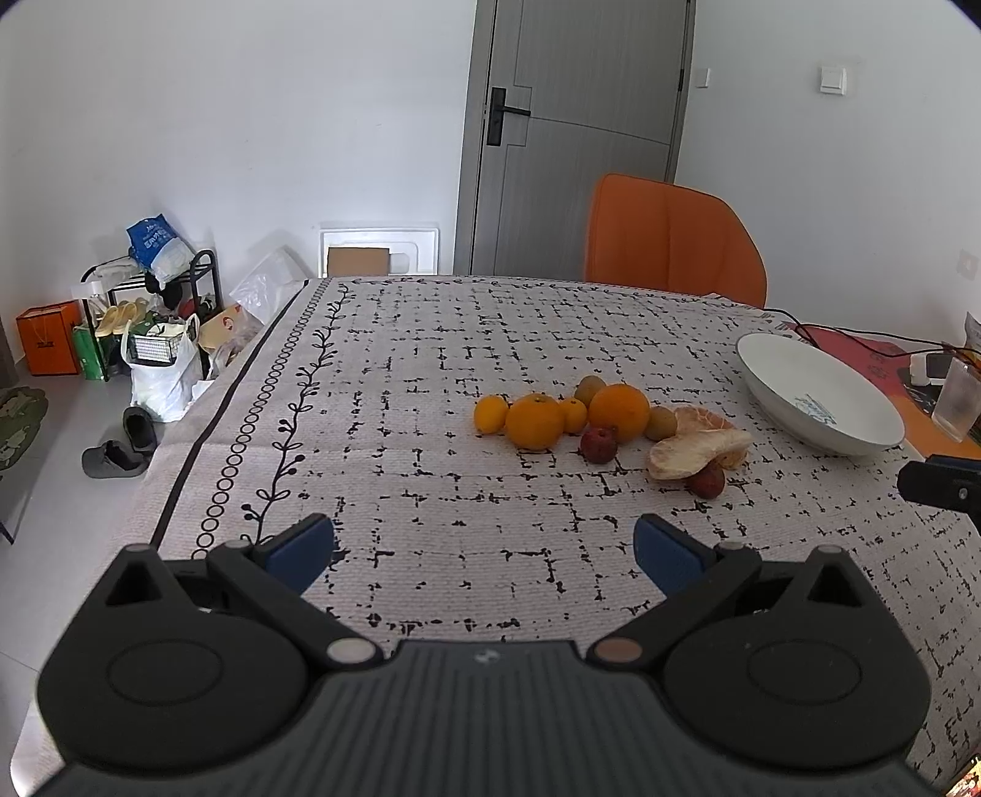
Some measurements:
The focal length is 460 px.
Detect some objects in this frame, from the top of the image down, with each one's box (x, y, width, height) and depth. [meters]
orange chair: [586, 174, 180, 133], 0.825 m
blue plastic bag: [127, 214, 66, 74], 1.322 m
white plastic bag: [230, 248, 76, 78], 1.483 m
white plastic bag: [121, 315, 82, 108], 1.344 m
white oval bowl: [737, 333, 168, 123], 0.399 m
peeled pale fruit: [574, 375, 32, 32], 0.335 m
orange fruit: [588, 383, 62, 61], 0.297 m
orange fruit: [505, 394, 60, 58], 0.288 m
orange fruit: [473, 395, 37, 40], 0.302 m
orange fruit: [559, 398, 29, 37], 0.307 m
peeled pale fruit: [673, 405, 75, 65], 0.326 m
black shoe: [123, 406, 35, 51], 1.317 m
peeled pale fruit: [644, 406, 34, 36], 0.312 m
dark red fruit: [579, 427, 39, 37], 0.289 m
peeled pale fruit: [647, 429, 105, 51], 0.268 m
black shoe: [82, 441, 68, 38], 1.129 m
peeled pale fruit: [685, 460, 41, 40], 0.266 m

